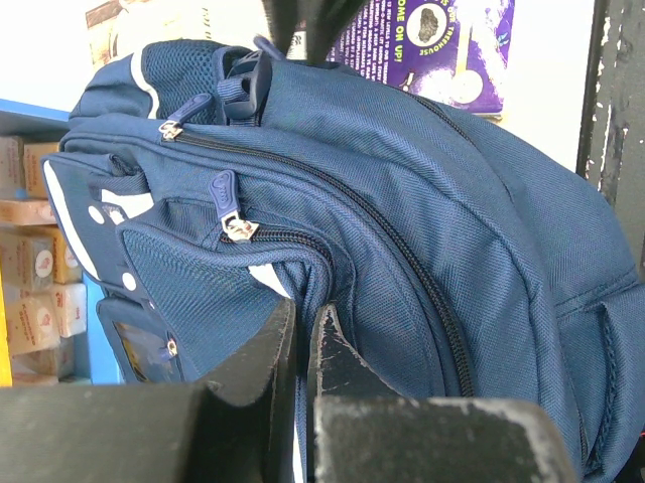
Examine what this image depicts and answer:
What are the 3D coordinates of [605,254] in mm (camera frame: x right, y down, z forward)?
(132, 4, 186)

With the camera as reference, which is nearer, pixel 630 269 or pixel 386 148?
pixel 386 148

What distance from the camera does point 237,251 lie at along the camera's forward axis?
15.3 cm

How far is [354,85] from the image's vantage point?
190mm

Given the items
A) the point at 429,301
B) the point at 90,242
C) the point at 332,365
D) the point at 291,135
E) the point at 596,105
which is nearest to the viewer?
the point at 332,365

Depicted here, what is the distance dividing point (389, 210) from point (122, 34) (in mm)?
397

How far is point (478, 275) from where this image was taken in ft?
0.49

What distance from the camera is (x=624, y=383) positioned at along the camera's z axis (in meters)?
0.17

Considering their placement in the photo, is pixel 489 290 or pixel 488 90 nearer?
pixel 489 290

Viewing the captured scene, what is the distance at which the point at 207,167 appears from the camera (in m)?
0.19

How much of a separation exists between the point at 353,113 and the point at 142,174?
0.420 ft

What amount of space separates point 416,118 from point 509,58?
0.17 m

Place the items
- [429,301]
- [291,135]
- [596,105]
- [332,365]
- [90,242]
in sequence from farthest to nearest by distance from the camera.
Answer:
[90,242] → [596,105] → [291,135] → [429,301] → [332,365]

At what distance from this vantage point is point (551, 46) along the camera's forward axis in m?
0.28

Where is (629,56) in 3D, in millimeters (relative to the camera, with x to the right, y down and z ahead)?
(204, -128, 264)

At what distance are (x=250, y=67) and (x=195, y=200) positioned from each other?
3.53 inches

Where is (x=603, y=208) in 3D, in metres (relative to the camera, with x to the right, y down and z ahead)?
(0.134, -0.018, 0.190)

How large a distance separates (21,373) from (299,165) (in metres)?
0.56

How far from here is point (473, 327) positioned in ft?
0.49

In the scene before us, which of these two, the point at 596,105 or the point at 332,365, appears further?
the point at 596,105

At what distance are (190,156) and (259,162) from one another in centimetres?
4.5

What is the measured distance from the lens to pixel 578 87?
27.8cm

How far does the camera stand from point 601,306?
7.05 inches
